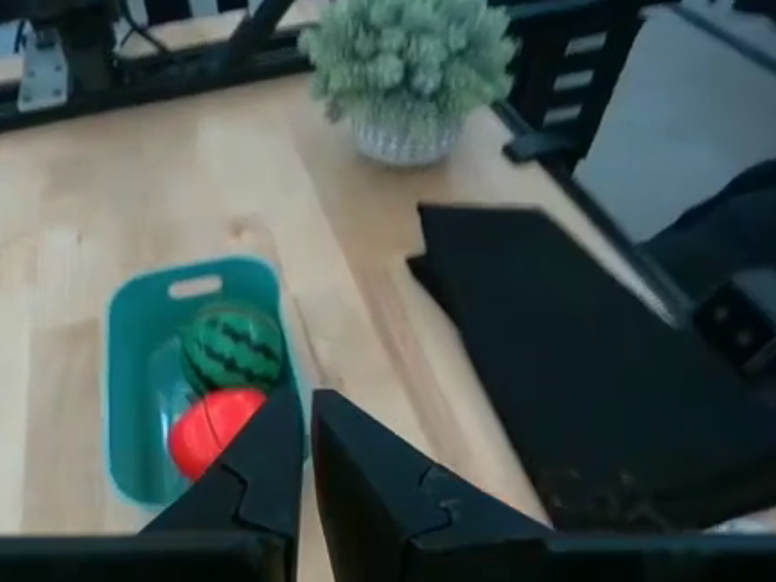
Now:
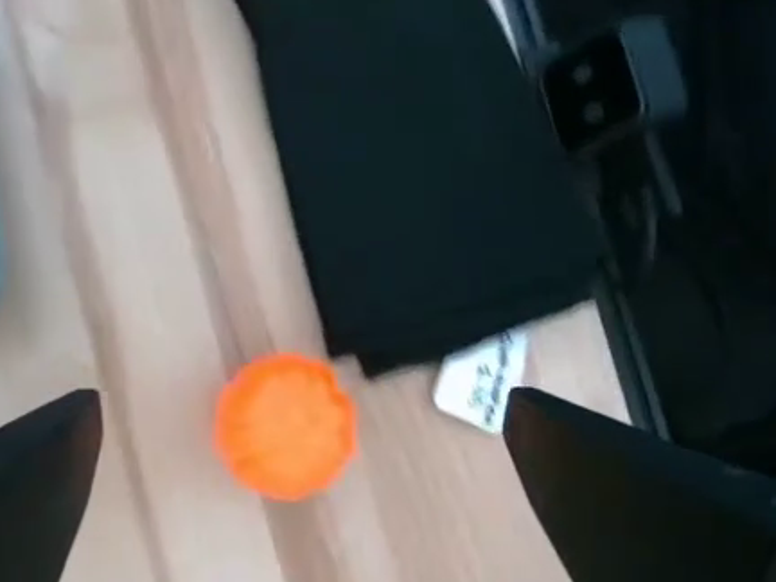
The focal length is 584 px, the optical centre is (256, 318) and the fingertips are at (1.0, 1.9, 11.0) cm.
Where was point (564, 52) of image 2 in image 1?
[702, 302]
